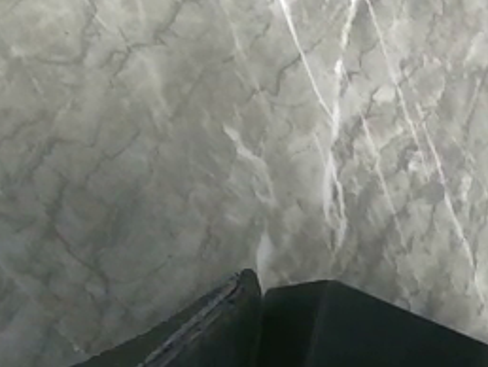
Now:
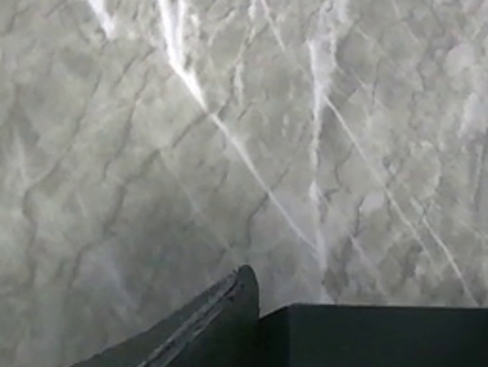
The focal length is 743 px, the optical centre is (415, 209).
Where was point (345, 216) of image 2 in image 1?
[360, 97]
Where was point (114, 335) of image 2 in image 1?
[145, 133]
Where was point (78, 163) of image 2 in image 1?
out of view
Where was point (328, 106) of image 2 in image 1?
out of view
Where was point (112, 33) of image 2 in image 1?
out of view
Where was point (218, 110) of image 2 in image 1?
out of view
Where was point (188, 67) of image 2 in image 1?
out of view
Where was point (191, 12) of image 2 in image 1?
out of view
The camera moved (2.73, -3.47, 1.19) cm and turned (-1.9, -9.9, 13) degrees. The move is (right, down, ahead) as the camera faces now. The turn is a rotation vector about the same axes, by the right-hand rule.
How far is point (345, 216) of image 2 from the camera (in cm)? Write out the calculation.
Match in image 1: (360, 97)
Lens distortion: small
Without the rotation = (360, 97) rotated by (1.9, 9.9, -13) degrees = (461, 73)
Disparity in y = 73 - 216 = -143 px
Pixels from centre = 73 - 209 = -136 px
Depth = (focal length * move down - pixels from centre * move ahead) / disparity = (743 * (-3.47) - (-136) * 1.19) / (-143) = (-2578.21 - (-161.84)) / (-143) = -2416.37 / (-143) = 16.9 cm
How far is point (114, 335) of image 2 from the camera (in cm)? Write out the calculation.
Match in image 1: (145, 133)
Lens distortion: small
Without the rotation = (145, 133) rotated by (1.9, 9.9, -13) degrees = (269, 158)
Disparity in y = 158 - 335 = -177 px
Pixels from centre = 158 - 209 = -51 px
Depth = (focal length * move down - pixels from centre * move ahead) / disparity = (743 * (-3.47) - (-51) * 1.19) / (-177) = (-2578.21 - (-60.69)) / (-177) = -2517.52 / (-177) = 14.2 cm
